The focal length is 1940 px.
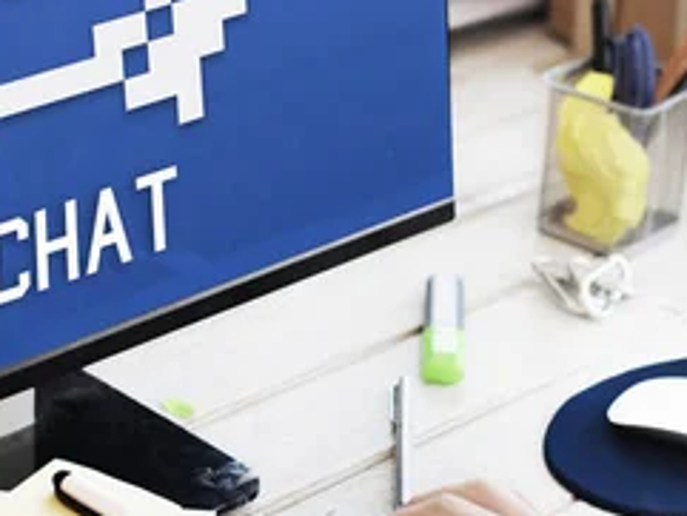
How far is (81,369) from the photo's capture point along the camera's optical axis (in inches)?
47.8

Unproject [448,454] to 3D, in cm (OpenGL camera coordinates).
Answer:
(7, -13, -124)

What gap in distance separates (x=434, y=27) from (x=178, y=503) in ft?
1.16

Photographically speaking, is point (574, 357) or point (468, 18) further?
point (468, 18)

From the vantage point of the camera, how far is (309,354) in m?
1.34

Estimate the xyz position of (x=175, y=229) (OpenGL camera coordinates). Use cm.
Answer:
(-10, 2, -117)

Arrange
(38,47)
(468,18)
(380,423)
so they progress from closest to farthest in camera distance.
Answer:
(38,47)
(380,423)
(468,18)

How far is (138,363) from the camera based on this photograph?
4.34 feet

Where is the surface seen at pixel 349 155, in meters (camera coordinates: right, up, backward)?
(0.00, 0.07, -1.25)

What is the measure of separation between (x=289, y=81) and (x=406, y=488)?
10.3 inches

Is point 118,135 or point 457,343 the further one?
point 457,343

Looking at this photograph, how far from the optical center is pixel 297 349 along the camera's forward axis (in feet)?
4.43

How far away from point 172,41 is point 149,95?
3 cm

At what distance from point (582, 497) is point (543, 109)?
575 millimetres

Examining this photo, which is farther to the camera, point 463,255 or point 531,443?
point 463,255

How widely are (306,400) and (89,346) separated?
0.65 feet

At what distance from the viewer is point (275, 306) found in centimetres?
140

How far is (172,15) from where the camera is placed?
3.69 ft

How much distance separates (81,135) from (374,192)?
0.24 m

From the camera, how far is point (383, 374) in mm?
1324

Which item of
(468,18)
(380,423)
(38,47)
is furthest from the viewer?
(468,18)

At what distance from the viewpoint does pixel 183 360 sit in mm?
1334

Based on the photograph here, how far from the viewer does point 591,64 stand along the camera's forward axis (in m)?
1.52
